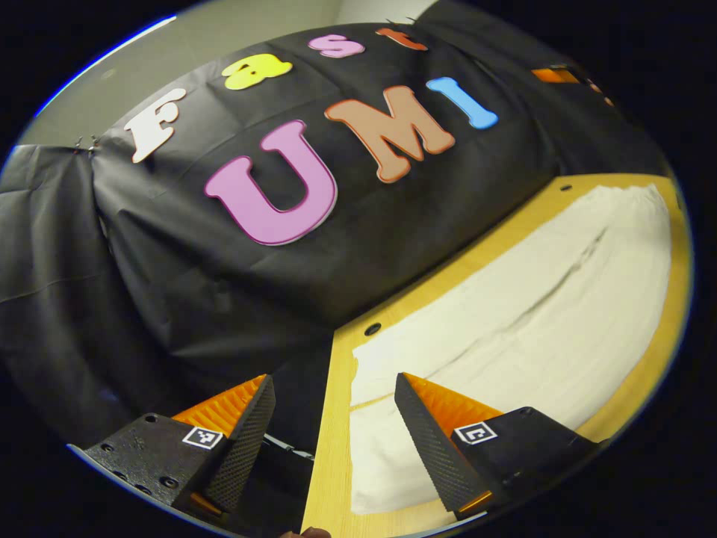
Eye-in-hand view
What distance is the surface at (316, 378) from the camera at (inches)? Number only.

27.9

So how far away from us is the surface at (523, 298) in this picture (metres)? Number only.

0.350

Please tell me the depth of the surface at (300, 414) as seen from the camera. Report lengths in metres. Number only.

0.707

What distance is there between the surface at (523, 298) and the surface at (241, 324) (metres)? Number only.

0.711

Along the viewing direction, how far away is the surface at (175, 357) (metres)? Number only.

0.528

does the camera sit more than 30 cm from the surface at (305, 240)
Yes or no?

Yes.

